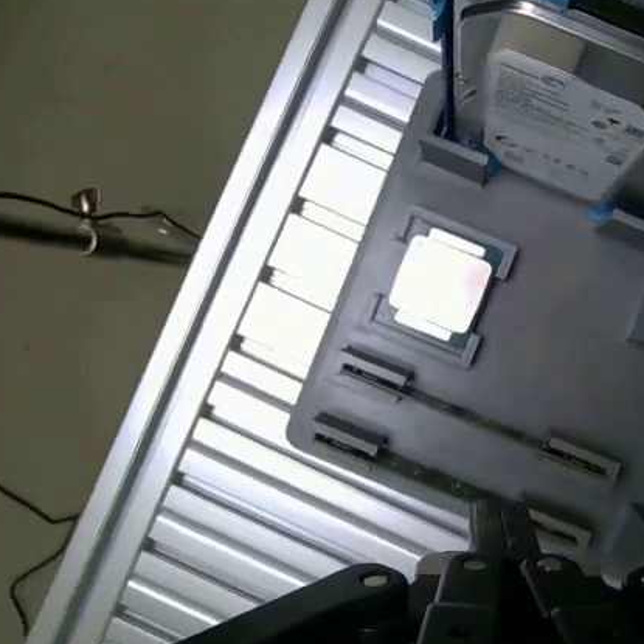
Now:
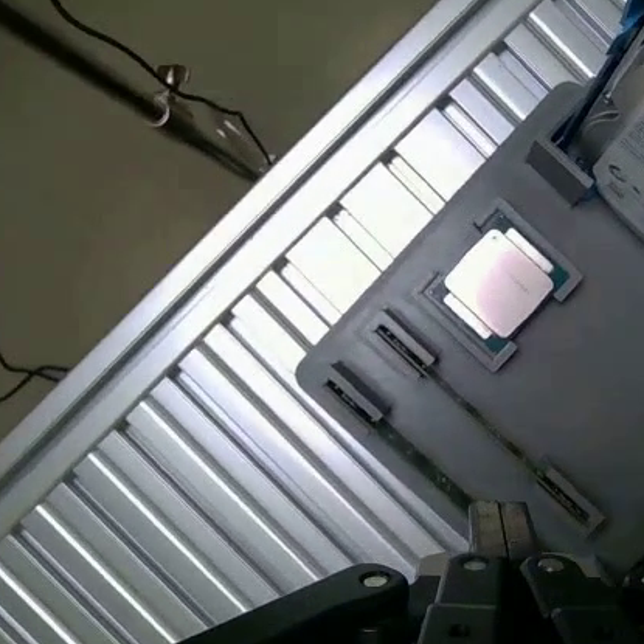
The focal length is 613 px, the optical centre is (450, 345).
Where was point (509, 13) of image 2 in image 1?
[358, 27]
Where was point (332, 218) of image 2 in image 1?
[268, 280]
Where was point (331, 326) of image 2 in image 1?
[303, 381]
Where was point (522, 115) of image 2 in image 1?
[405, 118]
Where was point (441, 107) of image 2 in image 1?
[329, 140]
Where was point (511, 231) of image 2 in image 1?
[433, 232]
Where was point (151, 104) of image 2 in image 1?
[76, 236]
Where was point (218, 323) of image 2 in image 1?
[200, 418]
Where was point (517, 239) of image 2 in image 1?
[442, 237]
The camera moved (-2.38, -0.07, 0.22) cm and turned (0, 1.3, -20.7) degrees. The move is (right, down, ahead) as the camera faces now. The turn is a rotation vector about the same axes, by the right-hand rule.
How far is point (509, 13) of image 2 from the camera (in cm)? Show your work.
In image 1: (358, 27)
Lens distortion: small
With the camera's turn undone = (358, 27) rotated by (0, -1.3, 20.7) degrees = (463, 12)
Disparity in x = 463 - 509 = -46 px
Pixels from centre = 463 - 450 = 13 px
Depth = (focal length * move right - pixels from centre * move ahead) / disparity = (613 * (-2.38) - 13 * 0.22) / (-46) = (-1458.94 - 2.86) / (-46) = -1461.8 / (-46) = 31.8 cm
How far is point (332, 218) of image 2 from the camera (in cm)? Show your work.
In image 1: (268, 280)
Lens distortion: small
With the camera's turn undone = (268, 280) rotated by (0, -1.3, 20.7) degrees = (288, 217)
Disparity in x = 288 - 332 = -44 px
Pixels from centre = 288 - 450 = -162 px
Depth = (focal length * move right - pixels from centre * move ahead) / disparity = (613 * (-2.38) - (-162) * 0.22) / (-44) = (-1458.94 - (-35.64)) / (-44) = -1423.3 / (-44) = 32.3 cm
